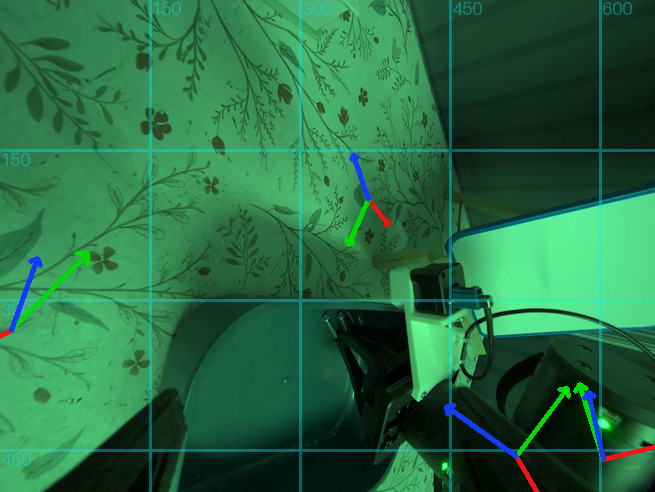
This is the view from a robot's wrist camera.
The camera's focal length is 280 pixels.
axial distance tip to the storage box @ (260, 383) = 98 millimeters
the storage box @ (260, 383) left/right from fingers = Left 44 millimeters
